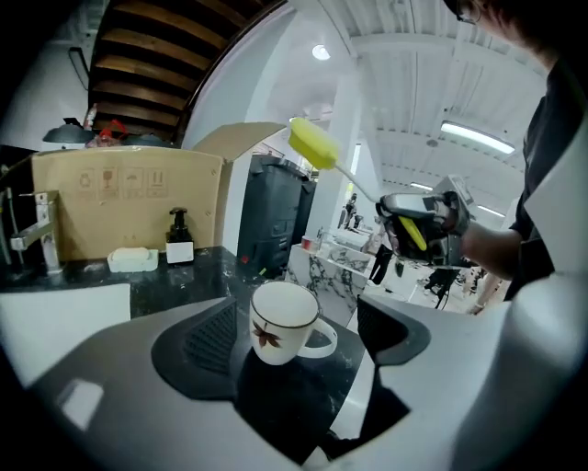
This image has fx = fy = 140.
Which is more close to camera, the point at column 347, row 225 or the point at column 297, row 124? Tell me briefly.
I'd say the point at column 297, row 124.

Guess how far the point at column 390, row 170 is from the lens. Roughly is fine. Tell me briefly.
The depth is 346 centimetres.

which is deeper the point at column 180, row 166 or the point at column 227, row 179
Tell me briefly.
It's the point at column 227, row 179.

Range to the point at column 243, row 231? Roughly is fine. Tell me briefly.
Roughly 90 centimetres from the viewpoint.

What is the direct line distance between the point at column 390, row 170 and the point at column 297, row 124? Roughly is fine. Tell me briefly.
Somewhere around 462 centimetres.

the depth at the point at column 321, row 187? Roughly is fine. Tell me briefly.
Estimated at 122 centimetres.

